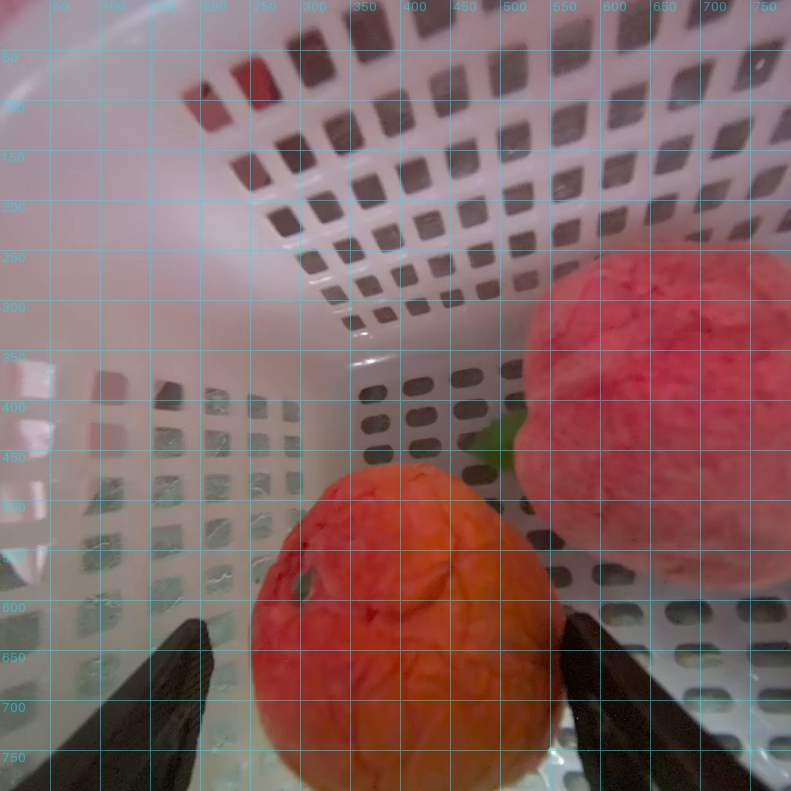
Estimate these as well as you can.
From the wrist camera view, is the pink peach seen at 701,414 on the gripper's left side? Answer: no
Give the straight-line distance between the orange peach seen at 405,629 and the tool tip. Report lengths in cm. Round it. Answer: 2cm
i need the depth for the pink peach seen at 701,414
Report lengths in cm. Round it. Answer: 7cm
